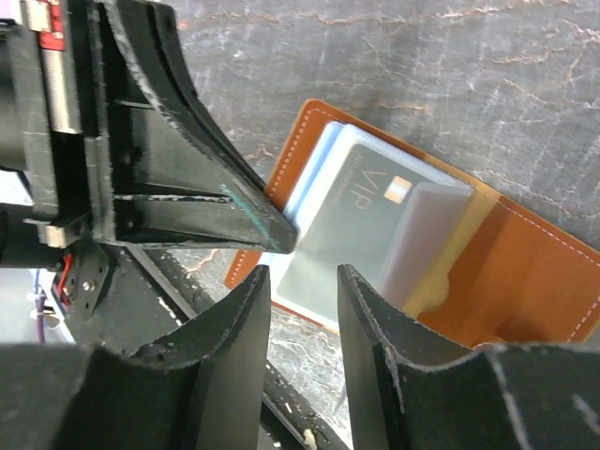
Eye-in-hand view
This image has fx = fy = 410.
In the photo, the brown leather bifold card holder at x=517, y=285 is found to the right of the gripper.
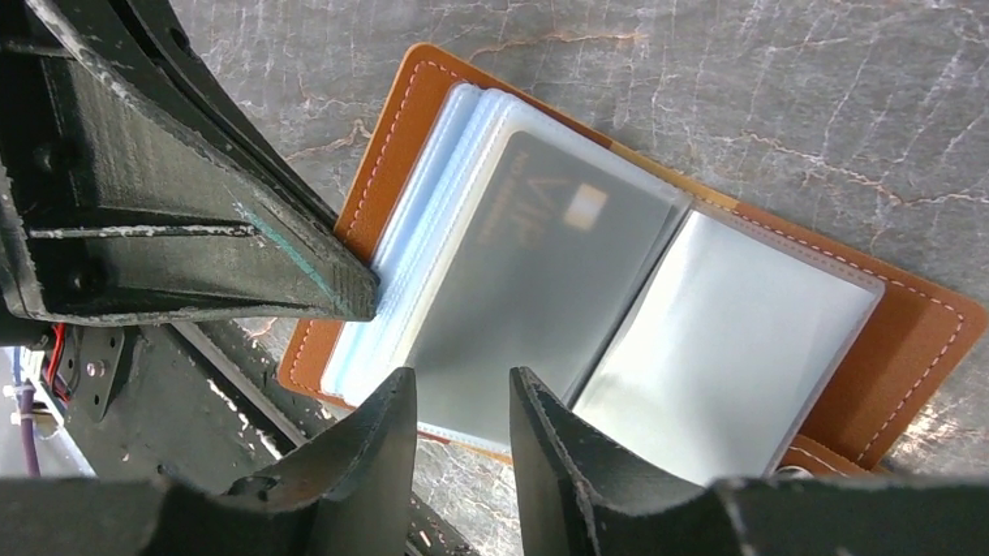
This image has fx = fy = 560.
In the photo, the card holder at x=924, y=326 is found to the right of the gripper.
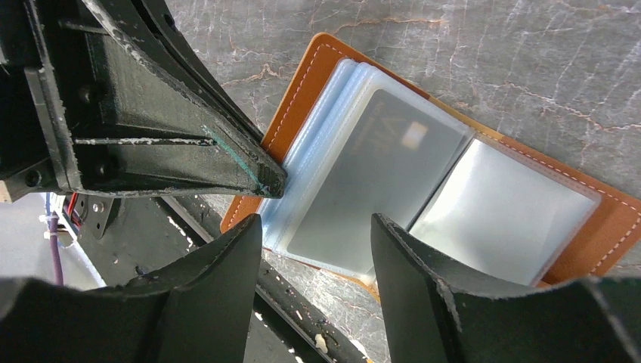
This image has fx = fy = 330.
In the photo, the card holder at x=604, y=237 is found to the right of the gripper.
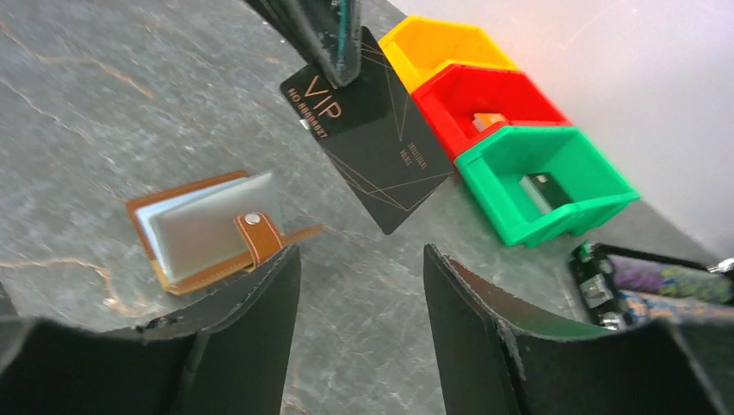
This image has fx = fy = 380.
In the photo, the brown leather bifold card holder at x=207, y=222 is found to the left of the gripper.
